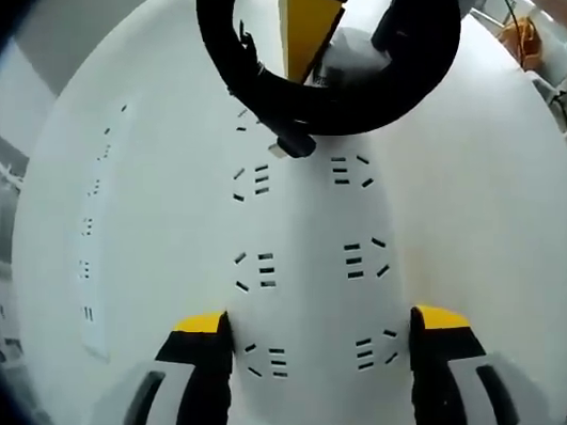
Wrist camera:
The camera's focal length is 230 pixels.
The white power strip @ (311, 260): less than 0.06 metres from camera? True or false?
False
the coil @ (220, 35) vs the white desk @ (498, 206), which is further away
white desk
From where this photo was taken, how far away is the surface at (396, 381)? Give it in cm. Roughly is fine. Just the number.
8
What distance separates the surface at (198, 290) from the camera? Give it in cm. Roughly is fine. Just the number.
13
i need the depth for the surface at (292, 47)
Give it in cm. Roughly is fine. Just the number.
8
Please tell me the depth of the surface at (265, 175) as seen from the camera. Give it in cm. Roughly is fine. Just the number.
12
